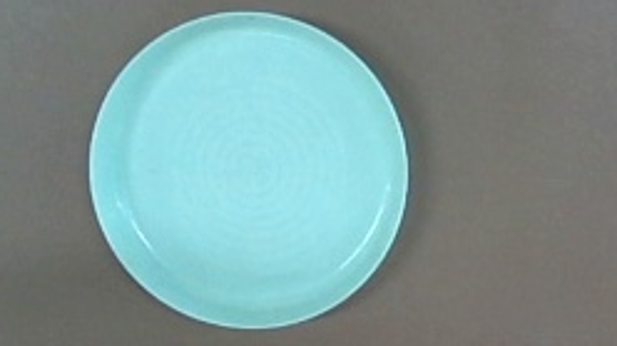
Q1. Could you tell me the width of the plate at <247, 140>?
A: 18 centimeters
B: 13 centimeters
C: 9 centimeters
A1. A

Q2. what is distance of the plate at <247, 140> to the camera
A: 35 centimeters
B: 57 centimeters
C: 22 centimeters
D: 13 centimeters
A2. B

